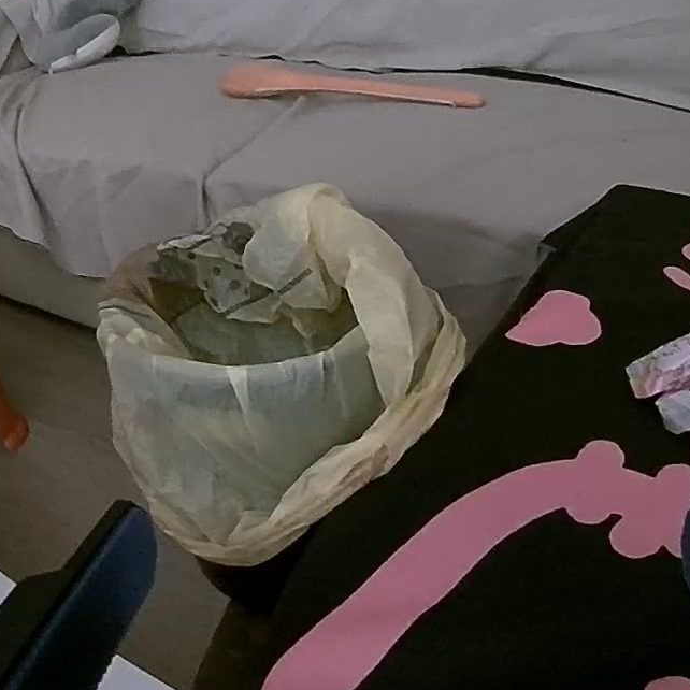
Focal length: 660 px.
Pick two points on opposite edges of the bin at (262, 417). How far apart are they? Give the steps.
Real size ≈ 22.4 cm
Opposite edges: (126, 468), (403, 252)
Size in the image = sqrt((403 - 126)^2 + (468 - 252)^2) = 351 px
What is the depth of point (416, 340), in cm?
38.8
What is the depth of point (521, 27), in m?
1.158
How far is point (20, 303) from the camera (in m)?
1.285
